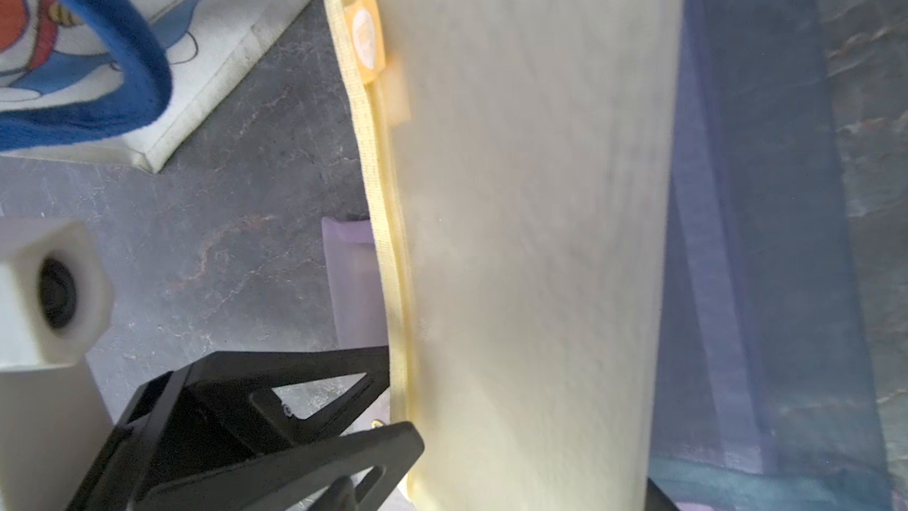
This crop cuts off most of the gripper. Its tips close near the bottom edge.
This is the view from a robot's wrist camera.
sideways and up-down fingertip shift to the round pale badge	39 millimeters left, then 103 millimeters up
gripper approach distance the round pale badge	70 millimeters
